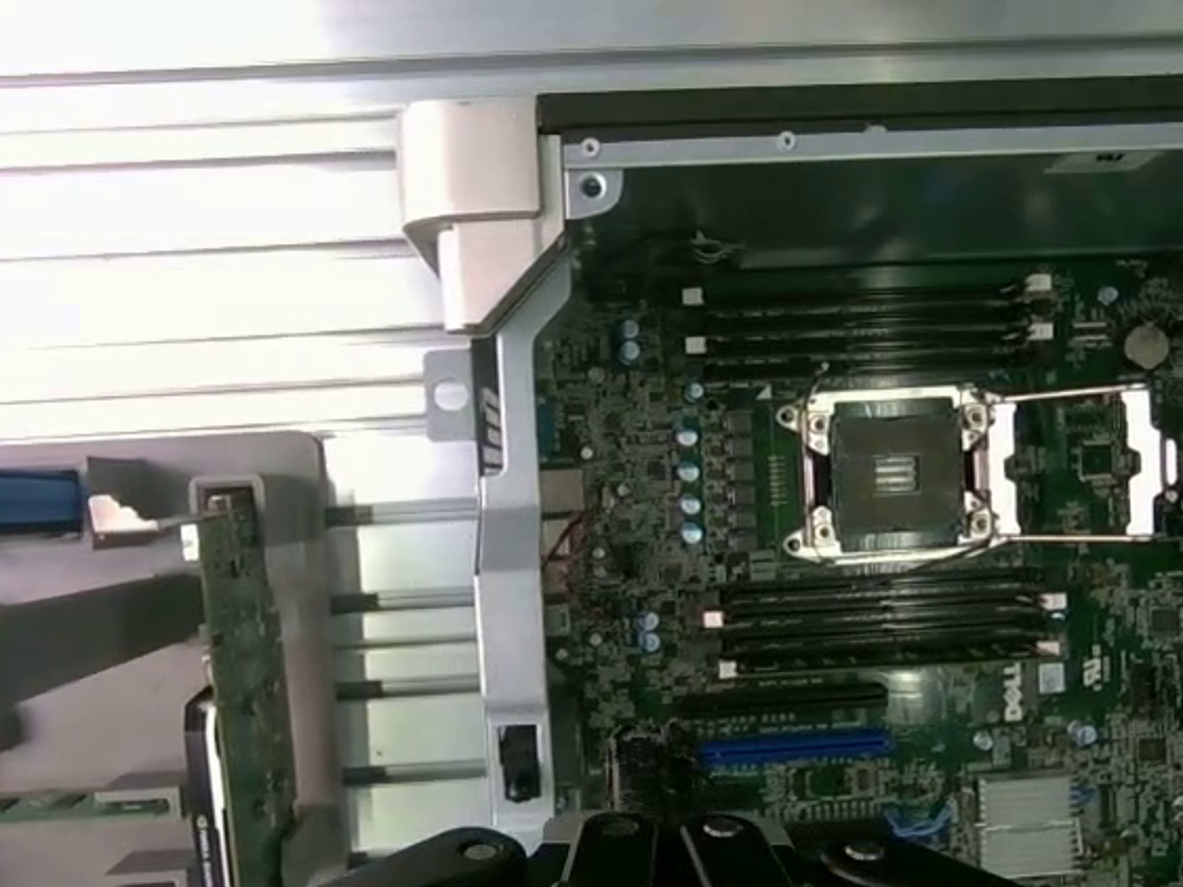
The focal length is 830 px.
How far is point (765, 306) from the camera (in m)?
0.355
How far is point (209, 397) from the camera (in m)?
0.372
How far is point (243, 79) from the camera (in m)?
0.367
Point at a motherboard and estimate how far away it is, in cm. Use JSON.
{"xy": [874, 548], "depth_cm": 36.2}
